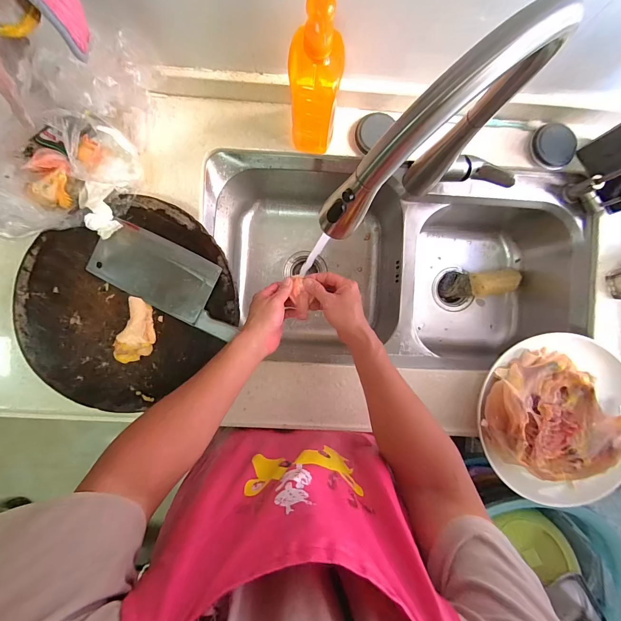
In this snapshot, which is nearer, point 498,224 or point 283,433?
point 283,433

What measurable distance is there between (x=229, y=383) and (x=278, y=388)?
0.176 meters

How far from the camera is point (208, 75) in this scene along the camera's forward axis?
53.0cm

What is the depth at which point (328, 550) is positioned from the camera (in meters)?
0.204

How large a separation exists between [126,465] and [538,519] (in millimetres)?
758

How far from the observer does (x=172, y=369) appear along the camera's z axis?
20.92 inches

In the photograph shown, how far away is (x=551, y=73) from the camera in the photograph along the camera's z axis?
56.8 centimetres

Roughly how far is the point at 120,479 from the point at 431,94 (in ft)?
1.448

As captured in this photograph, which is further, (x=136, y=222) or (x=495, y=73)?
(x=136, y=222)

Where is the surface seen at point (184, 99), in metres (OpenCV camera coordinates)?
(-0.230, -0.386, 0.572)

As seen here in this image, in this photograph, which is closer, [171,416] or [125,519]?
[125,519]

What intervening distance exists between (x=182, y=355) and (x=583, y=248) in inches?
30.76

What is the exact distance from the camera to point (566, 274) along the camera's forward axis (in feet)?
2.138

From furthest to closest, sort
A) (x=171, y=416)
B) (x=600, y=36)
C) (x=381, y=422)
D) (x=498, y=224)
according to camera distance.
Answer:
(x=498, y=224) > (x=600, y=36) > (x=381, y=422) > (x=171, y=416)

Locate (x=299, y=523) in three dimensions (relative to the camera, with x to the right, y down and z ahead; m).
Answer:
(-0.008, 0.158, 0.231)

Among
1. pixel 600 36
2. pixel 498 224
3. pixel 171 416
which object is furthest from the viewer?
pixel 498 224

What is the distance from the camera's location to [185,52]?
1.765 feet

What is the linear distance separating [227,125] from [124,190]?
216 mm

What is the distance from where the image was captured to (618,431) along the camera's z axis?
52.0 cm

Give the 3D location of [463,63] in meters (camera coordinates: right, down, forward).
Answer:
(0.104, -0.169, 0.214)

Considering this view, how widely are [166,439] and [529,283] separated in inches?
31.69

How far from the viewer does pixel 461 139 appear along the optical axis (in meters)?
0.436

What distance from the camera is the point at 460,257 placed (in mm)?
801
